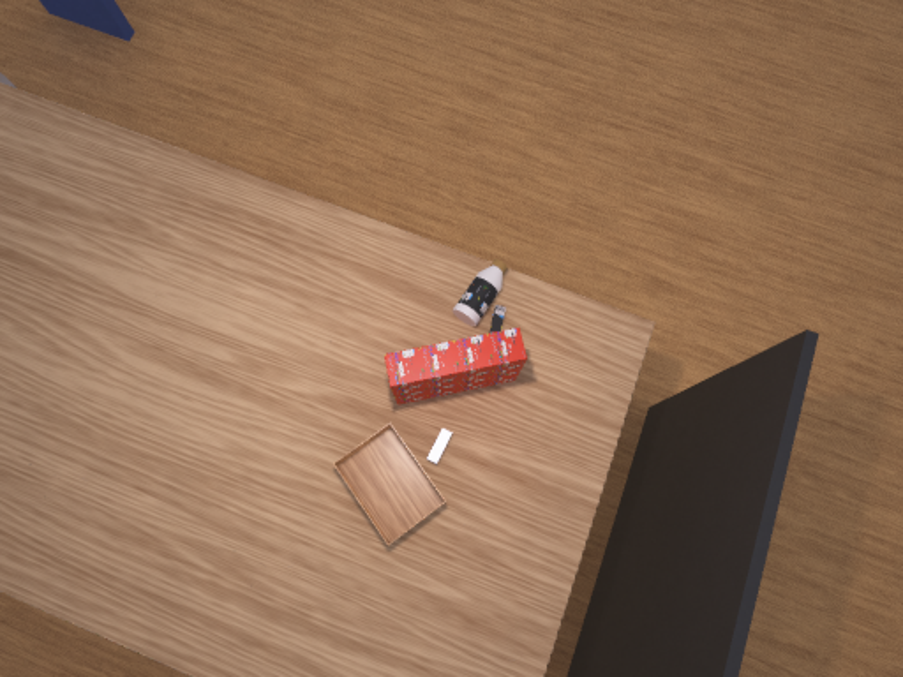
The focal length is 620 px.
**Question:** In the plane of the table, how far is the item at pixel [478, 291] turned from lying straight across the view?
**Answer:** Approximately 57°

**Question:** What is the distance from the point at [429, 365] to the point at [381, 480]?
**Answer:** Approximately 252 millimetres

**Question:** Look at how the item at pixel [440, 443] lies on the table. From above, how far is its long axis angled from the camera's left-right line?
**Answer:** Approximately 63°

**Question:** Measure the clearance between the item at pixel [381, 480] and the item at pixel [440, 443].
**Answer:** Approximately 16 millimetres

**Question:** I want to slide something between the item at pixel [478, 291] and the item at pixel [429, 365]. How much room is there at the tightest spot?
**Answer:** Approximately 58 millimetres

